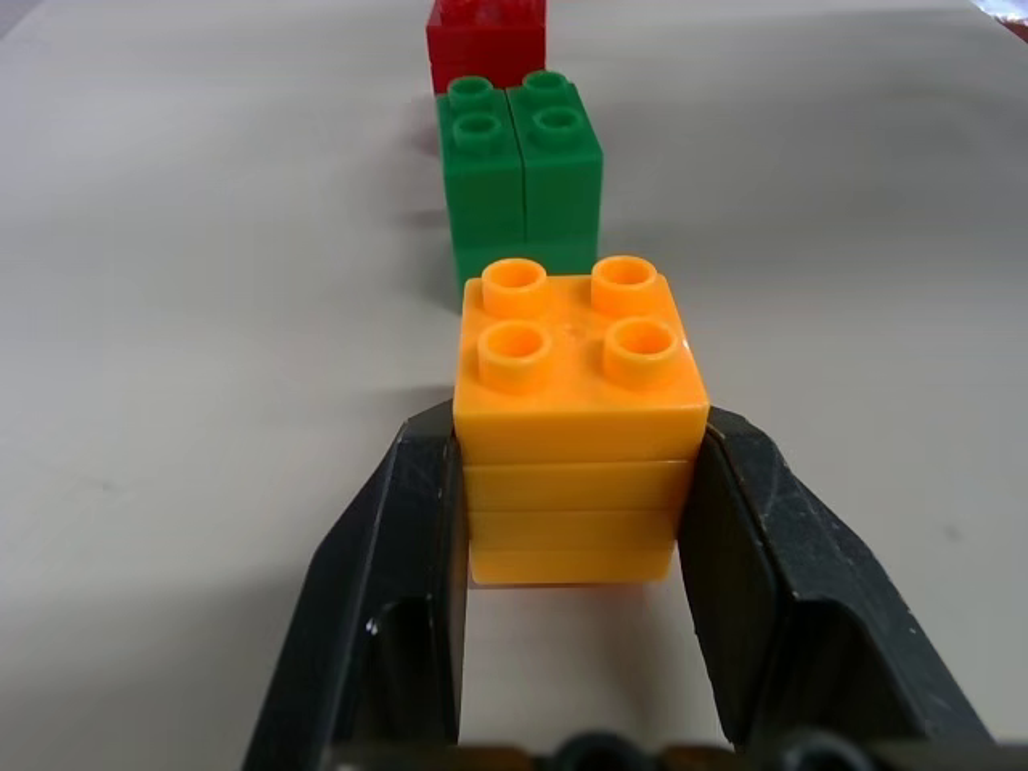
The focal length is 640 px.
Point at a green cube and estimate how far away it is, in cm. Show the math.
Location: (484, 177)
Edges: (444, 170), (521, 161)
Span in the image = √((521 − 444)² + (170 − 161)²) = 78 px
Actual span ≈ 1.4 cm
Distance from the camera = focal length × actual span ÷ span in the image = 640 × 1.4 ÷ 78 = 11.5 cm
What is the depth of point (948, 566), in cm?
9.6
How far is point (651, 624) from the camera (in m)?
0.088
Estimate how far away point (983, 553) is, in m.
0.098
